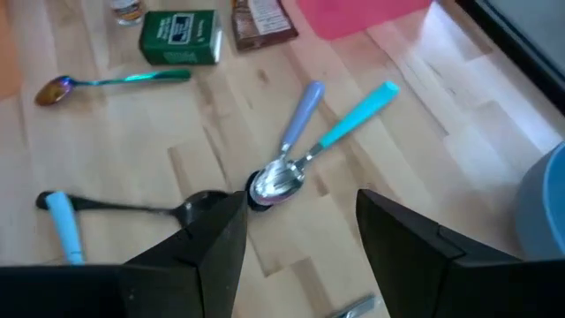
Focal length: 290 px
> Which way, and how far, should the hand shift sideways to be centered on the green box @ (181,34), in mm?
124mm to the left
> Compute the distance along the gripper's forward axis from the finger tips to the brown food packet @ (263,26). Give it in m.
Approximately 0.297m
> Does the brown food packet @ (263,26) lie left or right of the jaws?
Left
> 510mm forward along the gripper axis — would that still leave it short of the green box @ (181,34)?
No
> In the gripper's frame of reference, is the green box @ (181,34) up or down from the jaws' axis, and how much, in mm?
75mm up
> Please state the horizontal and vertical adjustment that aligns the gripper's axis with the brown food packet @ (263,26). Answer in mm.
35mm to the left; 85mm up
